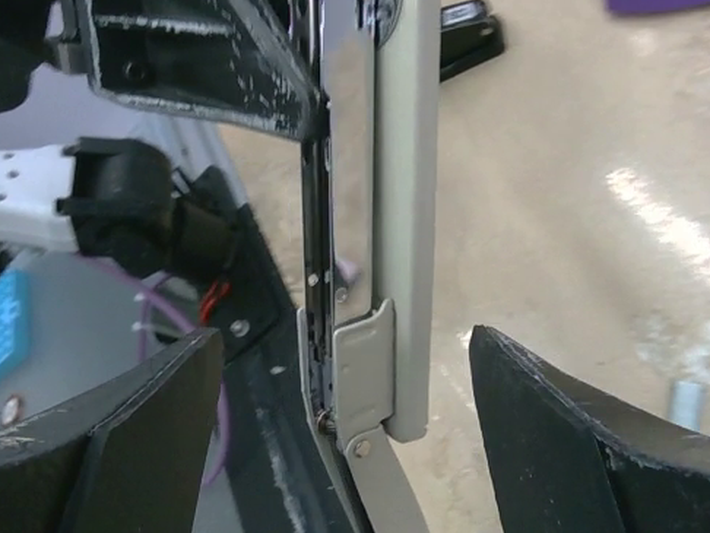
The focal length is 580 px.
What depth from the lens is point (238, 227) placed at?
20.04 inches

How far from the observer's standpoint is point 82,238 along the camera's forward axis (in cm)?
39.6

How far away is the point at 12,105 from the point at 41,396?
45.1cm

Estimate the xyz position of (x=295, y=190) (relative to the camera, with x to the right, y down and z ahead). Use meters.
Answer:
(-0.051, -0.065, 0.494)

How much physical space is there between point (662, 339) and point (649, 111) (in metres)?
0.135

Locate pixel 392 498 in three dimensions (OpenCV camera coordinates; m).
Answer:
(0.012, 0.073, 0.180)

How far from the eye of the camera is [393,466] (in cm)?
17.7

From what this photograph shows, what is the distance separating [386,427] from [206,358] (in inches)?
2.60

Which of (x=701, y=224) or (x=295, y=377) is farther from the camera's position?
(x=295, y=377)

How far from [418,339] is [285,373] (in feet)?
0.933

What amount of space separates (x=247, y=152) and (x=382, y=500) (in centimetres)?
43.1

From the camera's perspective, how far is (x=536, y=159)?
0.369 meters

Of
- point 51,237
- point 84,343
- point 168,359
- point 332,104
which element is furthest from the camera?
point 84,343

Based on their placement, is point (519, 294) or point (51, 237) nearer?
point (519, 294)

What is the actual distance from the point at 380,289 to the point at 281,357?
293mm

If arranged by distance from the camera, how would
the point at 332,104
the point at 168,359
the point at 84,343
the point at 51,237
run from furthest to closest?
1. the point at 84,343
2. the point at 51,237
3. the point at 332,104
4. the point at 168,359

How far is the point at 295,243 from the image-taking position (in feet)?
1.555

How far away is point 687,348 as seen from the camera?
0.286 m

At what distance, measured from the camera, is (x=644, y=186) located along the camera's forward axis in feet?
1.061

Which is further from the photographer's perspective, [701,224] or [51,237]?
[51,237]

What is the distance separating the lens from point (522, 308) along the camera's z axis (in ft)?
1.126

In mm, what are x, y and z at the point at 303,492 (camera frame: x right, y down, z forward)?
(-35, 153, 386)

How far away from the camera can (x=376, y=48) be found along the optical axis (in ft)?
0.467
